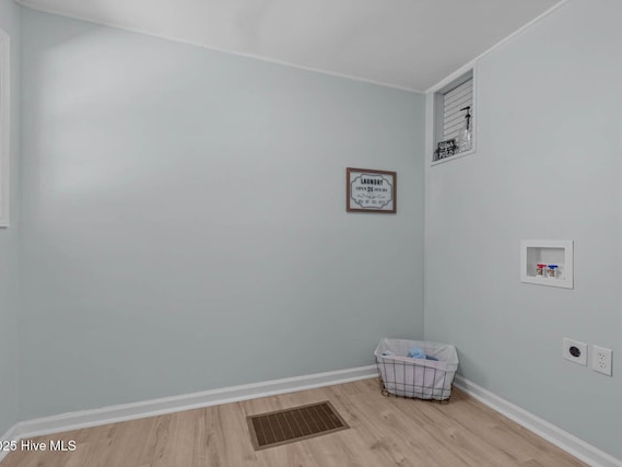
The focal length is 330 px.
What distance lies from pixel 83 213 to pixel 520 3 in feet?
8.64

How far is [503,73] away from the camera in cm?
199

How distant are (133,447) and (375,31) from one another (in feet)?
8.64

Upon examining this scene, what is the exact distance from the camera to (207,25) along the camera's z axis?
1950 mm

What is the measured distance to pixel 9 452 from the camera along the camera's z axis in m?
1.70

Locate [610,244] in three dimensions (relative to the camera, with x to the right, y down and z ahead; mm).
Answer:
(1362, 50, 1433)

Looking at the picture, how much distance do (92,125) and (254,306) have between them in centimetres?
144

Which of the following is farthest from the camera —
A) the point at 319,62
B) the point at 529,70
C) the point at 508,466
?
the point at 319,62

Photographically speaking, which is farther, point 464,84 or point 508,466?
point 464,84

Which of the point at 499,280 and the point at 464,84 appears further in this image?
the point at 464,84

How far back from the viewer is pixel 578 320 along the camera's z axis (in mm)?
1566

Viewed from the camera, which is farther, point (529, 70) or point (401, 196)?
point (401, 196)

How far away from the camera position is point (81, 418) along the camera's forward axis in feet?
6.24

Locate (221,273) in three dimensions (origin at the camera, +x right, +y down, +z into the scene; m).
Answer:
(-0.58, 0.26, 2.17)

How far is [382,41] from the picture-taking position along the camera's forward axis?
6.65 feet

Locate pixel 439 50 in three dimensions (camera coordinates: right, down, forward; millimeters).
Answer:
(847, -1195, 2116)

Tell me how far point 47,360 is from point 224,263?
1057 mm

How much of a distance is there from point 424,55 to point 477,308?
1741 millimetres

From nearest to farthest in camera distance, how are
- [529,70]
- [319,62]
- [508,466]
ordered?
[508,466] < [529,70] < [319,62]

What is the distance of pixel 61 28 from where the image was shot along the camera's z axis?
189 centimetres

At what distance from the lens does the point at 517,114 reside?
74.7 inches

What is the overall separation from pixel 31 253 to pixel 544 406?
9.51ft

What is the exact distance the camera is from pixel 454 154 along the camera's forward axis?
94.7 inches
